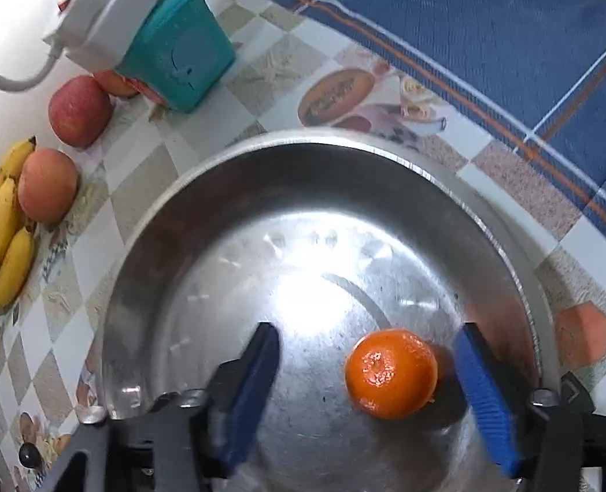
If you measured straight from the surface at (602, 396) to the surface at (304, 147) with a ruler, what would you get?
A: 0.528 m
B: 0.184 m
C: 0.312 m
B
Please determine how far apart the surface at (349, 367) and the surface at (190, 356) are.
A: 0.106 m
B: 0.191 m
A
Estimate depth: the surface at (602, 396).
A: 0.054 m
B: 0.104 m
B
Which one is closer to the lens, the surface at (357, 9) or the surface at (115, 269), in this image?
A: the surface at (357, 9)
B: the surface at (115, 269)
B
